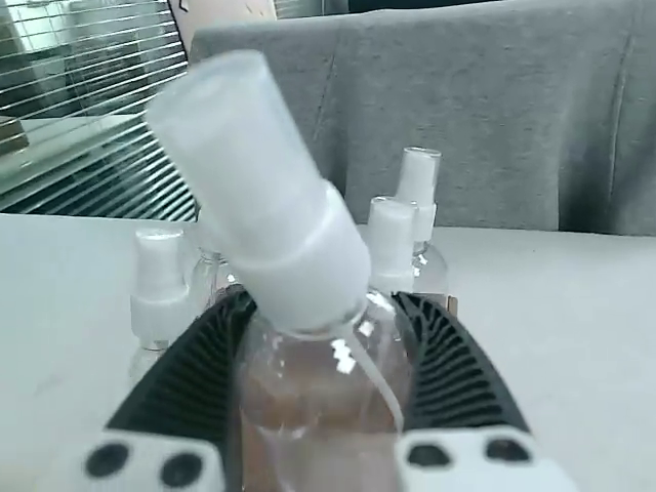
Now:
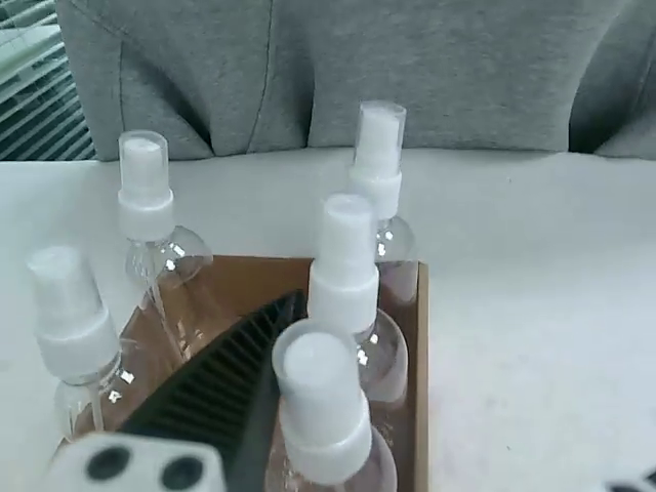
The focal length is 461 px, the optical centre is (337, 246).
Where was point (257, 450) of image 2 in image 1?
on the gripper
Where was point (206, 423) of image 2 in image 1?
on the gripper
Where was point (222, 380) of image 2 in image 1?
on the gripper
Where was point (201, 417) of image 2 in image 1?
on the gripper
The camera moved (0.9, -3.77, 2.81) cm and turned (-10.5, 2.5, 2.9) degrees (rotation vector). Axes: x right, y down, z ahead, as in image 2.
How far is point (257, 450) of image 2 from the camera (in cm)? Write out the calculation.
In image 1: it moves with the camera, so can't triangulate
Depth ≈ 9.4 cm
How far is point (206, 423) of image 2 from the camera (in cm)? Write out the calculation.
In image 1: it moves with the camera, so can't triangulate
Depth ≈ 8.9 cm
